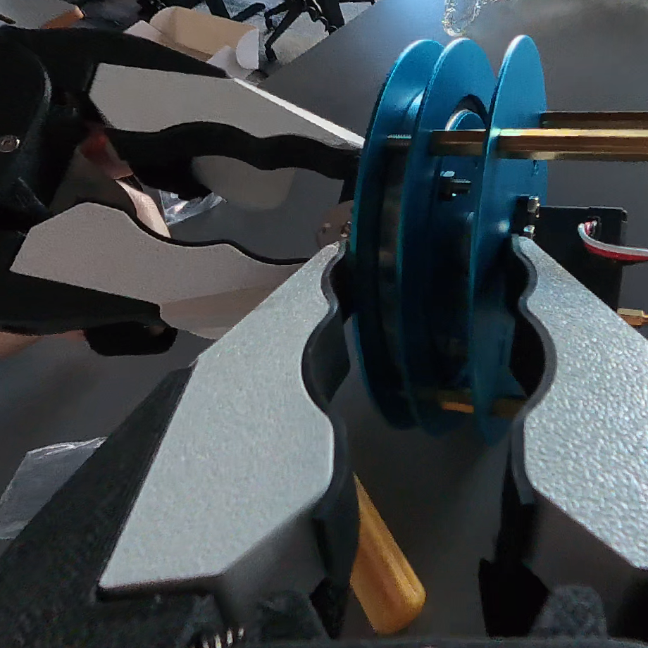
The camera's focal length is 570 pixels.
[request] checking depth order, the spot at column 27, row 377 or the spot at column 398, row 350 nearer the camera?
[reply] The spot at column 398, row 350
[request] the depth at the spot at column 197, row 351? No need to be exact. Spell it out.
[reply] Eleven inches
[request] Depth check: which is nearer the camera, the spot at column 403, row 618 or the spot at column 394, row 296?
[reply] The spot at column 394, row 296
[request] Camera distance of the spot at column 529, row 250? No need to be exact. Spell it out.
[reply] Five inches
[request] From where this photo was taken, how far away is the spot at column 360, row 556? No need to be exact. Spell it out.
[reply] Seven inches
